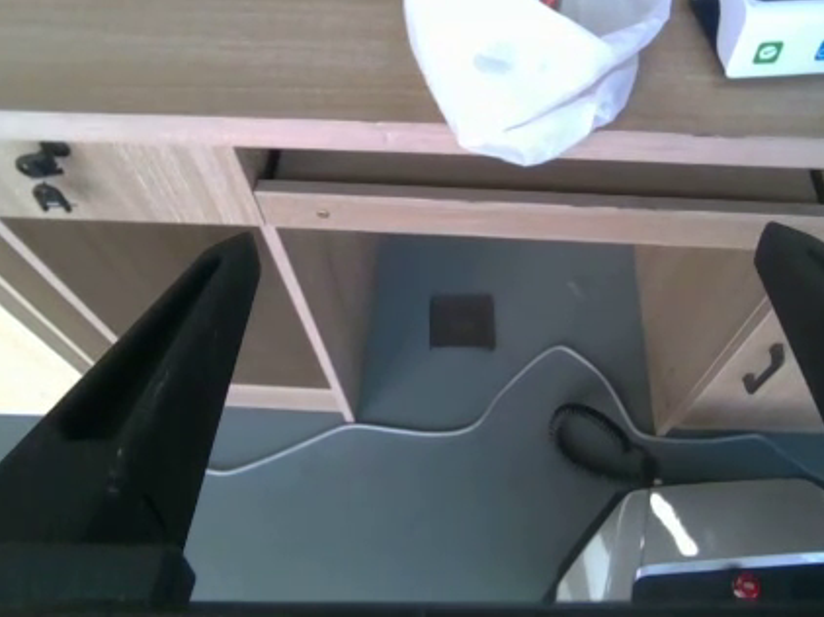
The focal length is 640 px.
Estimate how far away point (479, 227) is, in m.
0.540
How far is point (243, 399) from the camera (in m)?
0.990
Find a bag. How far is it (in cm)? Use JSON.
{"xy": [530, 67], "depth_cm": 35.4}
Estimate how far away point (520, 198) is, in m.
0.514
